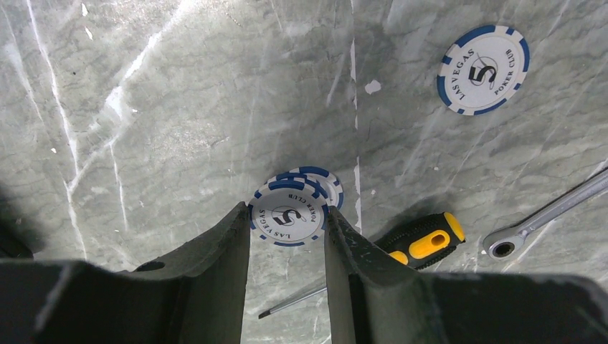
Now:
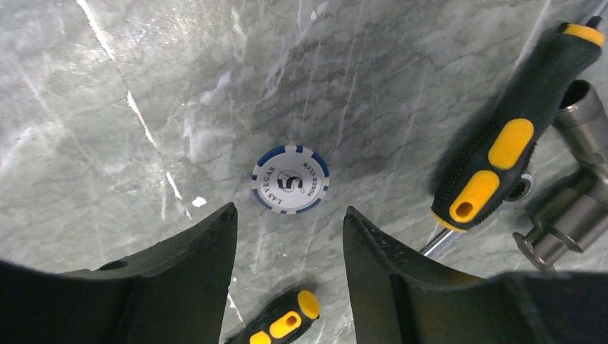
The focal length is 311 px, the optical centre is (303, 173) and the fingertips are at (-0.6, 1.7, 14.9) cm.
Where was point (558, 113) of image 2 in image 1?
out of view
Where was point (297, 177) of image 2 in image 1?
[493, 67]
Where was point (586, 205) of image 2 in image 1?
out of view
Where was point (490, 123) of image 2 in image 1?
out of view
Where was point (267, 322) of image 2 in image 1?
[406, 241]
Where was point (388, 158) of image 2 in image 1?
[598, 57]
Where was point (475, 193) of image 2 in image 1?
out of view
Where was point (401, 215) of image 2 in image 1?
[577, 135]
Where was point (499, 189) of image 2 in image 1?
out of view
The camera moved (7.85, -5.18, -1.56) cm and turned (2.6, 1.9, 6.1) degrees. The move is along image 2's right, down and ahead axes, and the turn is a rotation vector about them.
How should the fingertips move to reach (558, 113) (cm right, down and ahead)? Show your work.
In image 1: out of view, so can't triangulate
Depth ≈ 14.2 cm
Right of the camera ≈ 11.9 cm
Down from the camera ≈ -2.8 cm
From the fingertips = (right, down, depth) - fingertips = (11.9, -2.8, 14.2) - (-0.6, 1.7, 14.9) = (12.5, -4.5, -0.7) cm
Between the fingers? no
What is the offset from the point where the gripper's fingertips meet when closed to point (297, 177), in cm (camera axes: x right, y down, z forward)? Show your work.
In image 1: (493, 67)
Lens distortion: small
Corrected for the turn = (493, 67) rotated by (-2.6, -1.9, -6.1) degrees = (465, 66)
Parallax in x = 465 - 297 = 168 px
Pixels from centre = 465 - 303 = 162 px
Depth = (focal length · move right - pixels from centre · move ahead) / parallax = (311 · 7.85 - 162 · (-1.56)) / 168 = (2441.35 - (-252.72)) / 168 = 2694.07 / 168 = 16.0 cm
Right of the camera = (x - centre x) · depth / focal length = (297 - 303) · 16.0 / 311 = -0.3 cm
Down from the camera = (y - centre y) · depth / focal length = (177 - 173) · 16.0 / 311 = 0.2 cm
From the fingertips = (right, down, depth) - fingertips = (-0.3, 0.2, 16.0) - (-0.6, 1.7, 14.9) = (0.3, -1.5, 1.1) cm
Between the fingers? no
